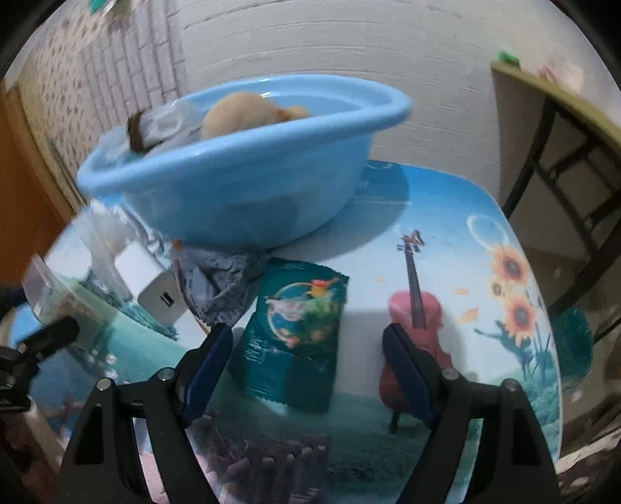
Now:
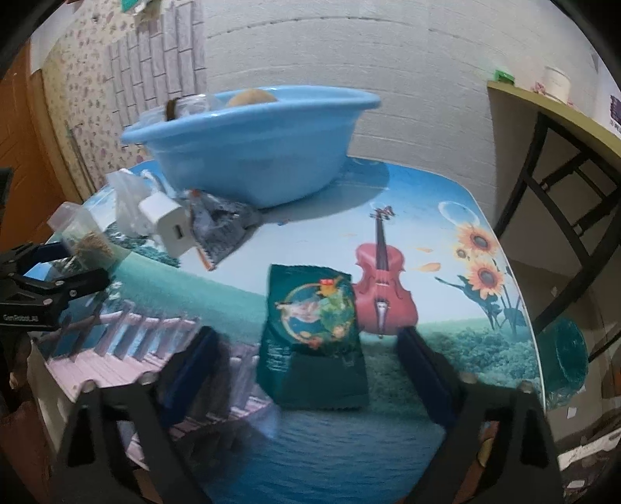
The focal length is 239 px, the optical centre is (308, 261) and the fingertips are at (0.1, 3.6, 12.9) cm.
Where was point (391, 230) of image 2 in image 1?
[423, 267]
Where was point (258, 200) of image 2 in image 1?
[262, 243]
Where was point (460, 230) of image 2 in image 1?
[493, 255]
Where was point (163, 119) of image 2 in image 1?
[127, 142]
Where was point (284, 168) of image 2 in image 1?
[292, 203]
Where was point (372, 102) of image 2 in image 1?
[400, 113]
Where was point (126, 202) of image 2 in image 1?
[100, 255]
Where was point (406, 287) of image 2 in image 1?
[445, 349]
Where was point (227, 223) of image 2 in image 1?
[229, 287]
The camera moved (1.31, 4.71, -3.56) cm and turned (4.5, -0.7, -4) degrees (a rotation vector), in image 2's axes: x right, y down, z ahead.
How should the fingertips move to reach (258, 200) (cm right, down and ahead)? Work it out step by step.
In image 1: (262, 243)
Lens distortion: small
Without the rotation = (262, 243) rotated by (-4.5, 0.7, 4) degrees = (266, 259)
Disparity in y = 259 - 200 = 59 px
Pixels from centre = 259 - 261 = -2 px
Depth = (focal length * move down - pixels from centre * move ahead) / disparity = (239 * 4.71 - (-2) * (-3.56)) / 59 = (1125.69 - 7.12) / 59 = 1118.57 / 59 = 19.0 cm
Right of the camera ≈ -4.1 cm
Down from the camera ≈ -5.1 cm
Offset = (right, down, depth) - fingertips = (-4.1, -5.1, 19.0) - (0.1, 3.6, 12.9) = (-4.2, -8.7, 6.1) cm
Between the fingers? no
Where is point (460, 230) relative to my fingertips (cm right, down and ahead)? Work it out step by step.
In image 1: (493, 255)
Lens distortion: too large to triangulate
Depth ≈ 18.7 cm
Right of the camera ≈ 14.1 cm
Down from the camera ≈ -2.9 cm
Offset = (right, down, depth) - fingertips = (14.1, -2.9, 18.7) - (0.1, 3.6, 12.9) = (14.0, -6.5, 5.8) cm
Between the fingers? no
